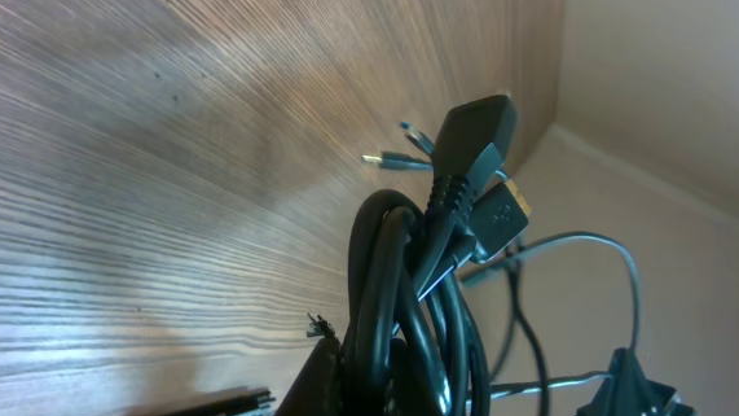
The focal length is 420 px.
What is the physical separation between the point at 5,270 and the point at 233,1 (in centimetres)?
20.9

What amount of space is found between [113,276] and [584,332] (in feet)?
2.794

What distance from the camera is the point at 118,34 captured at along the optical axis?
0.216 meters

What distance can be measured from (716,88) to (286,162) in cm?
60.1

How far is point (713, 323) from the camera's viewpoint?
0.781 m

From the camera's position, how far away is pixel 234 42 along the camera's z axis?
26.8 centimetres

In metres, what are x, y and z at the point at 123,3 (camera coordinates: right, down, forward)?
(-0.125, -0.104, 0.210)

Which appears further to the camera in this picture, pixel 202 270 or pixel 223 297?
pixel 223 297

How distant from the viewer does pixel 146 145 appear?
263 mm

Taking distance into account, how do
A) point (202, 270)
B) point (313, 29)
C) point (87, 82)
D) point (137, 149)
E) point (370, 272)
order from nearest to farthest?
point (370, 272)
point (87, 82)
point (137, 149)
point (313, 29)
point (202, 270)

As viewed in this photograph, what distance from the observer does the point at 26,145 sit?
213 millimetres

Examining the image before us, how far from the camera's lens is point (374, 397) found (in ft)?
0.253

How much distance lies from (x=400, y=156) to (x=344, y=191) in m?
0.090

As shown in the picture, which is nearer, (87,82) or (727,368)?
(87,82)

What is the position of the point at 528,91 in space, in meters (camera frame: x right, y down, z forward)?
(0.271, -0.198, 0.719)

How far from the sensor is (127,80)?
23.3 cm

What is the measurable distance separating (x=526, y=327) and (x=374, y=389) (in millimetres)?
895

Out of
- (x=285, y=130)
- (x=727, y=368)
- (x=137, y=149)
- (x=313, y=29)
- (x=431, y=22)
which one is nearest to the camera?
(x=137, y=149)

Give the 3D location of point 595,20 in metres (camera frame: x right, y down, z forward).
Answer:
(0.329, -0.273, 0.613)

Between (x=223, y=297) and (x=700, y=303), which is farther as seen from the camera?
(x=700, y=303)

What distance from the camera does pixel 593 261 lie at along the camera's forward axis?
878 millimetres

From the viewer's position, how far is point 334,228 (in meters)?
0.501

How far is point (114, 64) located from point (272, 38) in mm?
104
